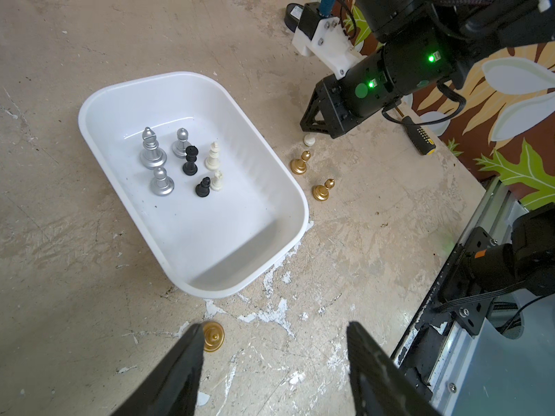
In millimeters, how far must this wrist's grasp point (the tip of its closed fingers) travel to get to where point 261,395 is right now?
193

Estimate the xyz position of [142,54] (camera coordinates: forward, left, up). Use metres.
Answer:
(0.366, 0.213, 0.227)

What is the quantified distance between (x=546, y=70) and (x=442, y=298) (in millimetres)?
463

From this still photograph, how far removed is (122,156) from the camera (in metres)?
0.286

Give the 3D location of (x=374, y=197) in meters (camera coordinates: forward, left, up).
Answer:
(0.405, -0.169, 0.018)

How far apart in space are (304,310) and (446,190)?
40.3cm

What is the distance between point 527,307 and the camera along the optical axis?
0.414 meters

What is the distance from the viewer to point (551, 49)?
0.422 metres

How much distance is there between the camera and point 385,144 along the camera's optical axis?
477 millimetres

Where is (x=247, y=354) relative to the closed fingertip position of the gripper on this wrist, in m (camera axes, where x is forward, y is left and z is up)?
(0.153, 0.032, -0.096)

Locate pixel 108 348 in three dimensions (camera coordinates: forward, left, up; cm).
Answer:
(21.5, 15.4, -12.0)

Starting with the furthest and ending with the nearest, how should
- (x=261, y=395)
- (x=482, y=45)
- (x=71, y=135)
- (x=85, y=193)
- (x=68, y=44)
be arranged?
(x=68, y=44)
(x=71, y=135)
(x=85, y=193)
(x=261, y=395)
(x=482, y=45)

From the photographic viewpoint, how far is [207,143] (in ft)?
1.095

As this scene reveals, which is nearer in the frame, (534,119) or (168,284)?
(168,284)

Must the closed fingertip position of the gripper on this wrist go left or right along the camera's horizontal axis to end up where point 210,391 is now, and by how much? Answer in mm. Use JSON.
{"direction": "left", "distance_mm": 65}

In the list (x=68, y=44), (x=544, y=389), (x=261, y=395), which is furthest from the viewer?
(x=544, y=389)

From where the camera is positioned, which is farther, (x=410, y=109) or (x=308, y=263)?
(x=410, y=109)

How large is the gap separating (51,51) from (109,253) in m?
0.289

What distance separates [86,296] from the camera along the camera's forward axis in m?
0.224

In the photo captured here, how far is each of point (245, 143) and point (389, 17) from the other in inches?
7.57

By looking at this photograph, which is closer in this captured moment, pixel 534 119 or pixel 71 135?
pixel 71 135

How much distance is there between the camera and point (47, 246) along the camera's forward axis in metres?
0.230

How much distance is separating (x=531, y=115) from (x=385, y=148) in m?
0.315

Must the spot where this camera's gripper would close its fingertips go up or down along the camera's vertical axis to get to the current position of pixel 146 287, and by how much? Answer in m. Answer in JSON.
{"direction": "down", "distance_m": 0.028}

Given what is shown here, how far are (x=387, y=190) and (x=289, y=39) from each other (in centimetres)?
38.1

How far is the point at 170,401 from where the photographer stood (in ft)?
0.223

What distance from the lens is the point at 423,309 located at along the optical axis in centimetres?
34.6
